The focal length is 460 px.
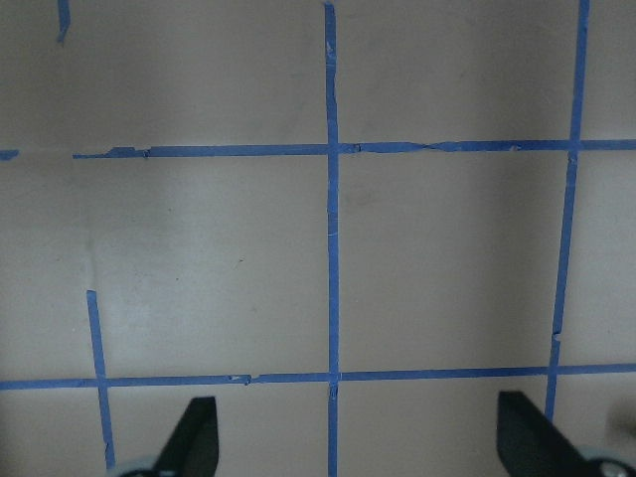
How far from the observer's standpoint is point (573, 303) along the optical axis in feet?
1.606

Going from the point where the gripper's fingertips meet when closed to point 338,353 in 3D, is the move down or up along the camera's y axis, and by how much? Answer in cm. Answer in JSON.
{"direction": "down", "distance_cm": 6.5}

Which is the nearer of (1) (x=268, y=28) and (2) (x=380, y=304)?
(1) (x=268, y=28)

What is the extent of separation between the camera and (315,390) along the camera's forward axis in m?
0.501

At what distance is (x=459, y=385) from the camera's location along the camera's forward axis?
0.504 meters

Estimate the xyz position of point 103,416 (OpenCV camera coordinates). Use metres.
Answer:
(-0.234, 0.193, 0.500)

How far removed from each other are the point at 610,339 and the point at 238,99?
46.5cm

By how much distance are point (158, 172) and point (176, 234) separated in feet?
0.206

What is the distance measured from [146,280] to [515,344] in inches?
15.52

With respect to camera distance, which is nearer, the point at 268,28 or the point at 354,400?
the point at 268,28

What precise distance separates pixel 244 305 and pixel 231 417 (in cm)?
13.0

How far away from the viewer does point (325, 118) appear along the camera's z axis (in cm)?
44.7

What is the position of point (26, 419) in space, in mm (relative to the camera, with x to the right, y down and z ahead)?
(-319, 197, 498)

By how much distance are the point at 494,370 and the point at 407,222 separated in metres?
0.191

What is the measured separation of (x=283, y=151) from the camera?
0.452 meters

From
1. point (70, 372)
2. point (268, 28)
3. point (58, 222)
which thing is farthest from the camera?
point (70, 372)

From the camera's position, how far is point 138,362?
489 mm

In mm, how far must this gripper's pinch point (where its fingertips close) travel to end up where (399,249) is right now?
324

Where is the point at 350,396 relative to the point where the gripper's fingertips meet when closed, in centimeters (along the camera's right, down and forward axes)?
(2.1, 11.4, 34.4)

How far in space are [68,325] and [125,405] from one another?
0.106 m

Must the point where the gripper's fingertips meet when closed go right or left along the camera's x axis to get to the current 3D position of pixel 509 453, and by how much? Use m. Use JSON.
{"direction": "right", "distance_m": 0.044}

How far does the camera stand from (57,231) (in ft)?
1.510

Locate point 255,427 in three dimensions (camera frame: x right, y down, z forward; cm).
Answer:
(-7.0, 20.8, 50.8)

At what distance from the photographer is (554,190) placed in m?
0.466

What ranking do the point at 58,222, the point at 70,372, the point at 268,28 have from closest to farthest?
the point at 268,28
the point at 58,222
the point at 70,372

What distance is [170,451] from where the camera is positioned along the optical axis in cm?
11.3
